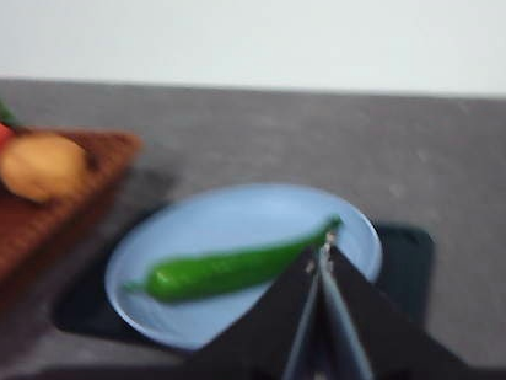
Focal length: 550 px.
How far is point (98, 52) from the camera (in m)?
0.878
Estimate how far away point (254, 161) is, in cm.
62.4
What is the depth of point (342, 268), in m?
0.116
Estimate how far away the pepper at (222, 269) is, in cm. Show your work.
Actual span ≈ 14.3 cm
Endpoints: (138, 291), (323, 243)
Apparent span = √((323 − 138)² + (291 − 243)²) = 191 px
Distance = focal length × actual span ÷ apparent span = 550 × 14.3 ÷ 191 = 41.2 cm
